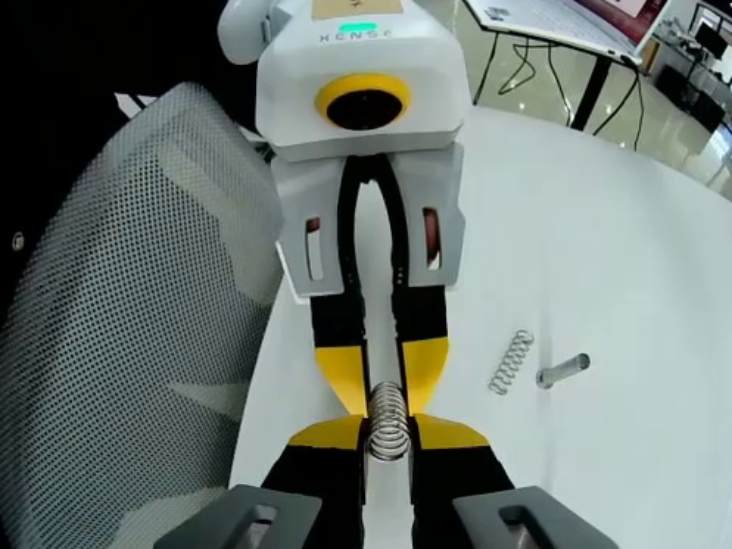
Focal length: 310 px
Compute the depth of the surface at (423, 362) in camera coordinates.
12.9 cm
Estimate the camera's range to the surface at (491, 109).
38.6 cm
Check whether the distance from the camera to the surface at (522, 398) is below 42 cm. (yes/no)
yes
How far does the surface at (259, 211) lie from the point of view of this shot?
27.3 cm
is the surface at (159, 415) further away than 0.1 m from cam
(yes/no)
yes
